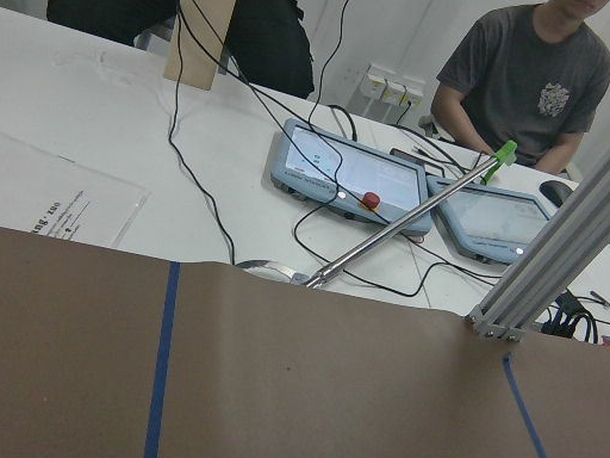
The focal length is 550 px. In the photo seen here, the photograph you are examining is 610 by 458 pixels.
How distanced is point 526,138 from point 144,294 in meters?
1.537

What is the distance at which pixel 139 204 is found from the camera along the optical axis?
0.795 m

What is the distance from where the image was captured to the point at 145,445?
433 millimetres

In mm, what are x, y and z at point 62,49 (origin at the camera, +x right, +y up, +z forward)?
(-447, 331, 1033)

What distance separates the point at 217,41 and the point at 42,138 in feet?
1.288

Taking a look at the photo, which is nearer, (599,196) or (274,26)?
(599,196)

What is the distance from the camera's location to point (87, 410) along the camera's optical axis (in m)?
0.437

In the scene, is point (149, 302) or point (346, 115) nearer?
point (149, 302)

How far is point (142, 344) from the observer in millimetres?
500

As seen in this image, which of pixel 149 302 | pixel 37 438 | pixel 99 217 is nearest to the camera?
pixel 37 438

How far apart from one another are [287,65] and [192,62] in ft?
1.005

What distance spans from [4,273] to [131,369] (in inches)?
5.79

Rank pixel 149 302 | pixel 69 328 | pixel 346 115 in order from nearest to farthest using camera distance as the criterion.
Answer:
pixel 69 328 → pixel 149 302 → pixel 346 115

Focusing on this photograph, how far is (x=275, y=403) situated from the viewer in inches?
19.78

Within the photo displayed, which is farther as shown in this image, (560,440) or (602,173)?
(560,440)

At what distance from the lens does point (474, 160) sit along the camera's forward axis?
131.6 cm

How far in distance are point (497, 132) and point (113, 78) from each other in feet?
3.989

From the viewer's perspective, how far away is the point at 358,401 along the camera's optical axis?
0.537 m

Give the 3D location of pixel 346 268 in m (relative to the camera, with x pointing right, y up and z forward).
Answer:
(0.064, -0.062, 0.856)

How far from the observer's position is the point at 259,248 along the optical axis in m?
0.819

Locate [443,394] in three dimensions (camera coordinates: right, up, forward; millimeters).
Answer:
(147, -175, 583)

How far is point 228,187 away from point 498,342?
1.552 feet

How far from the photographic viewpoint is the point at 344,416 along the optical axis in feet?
1.703
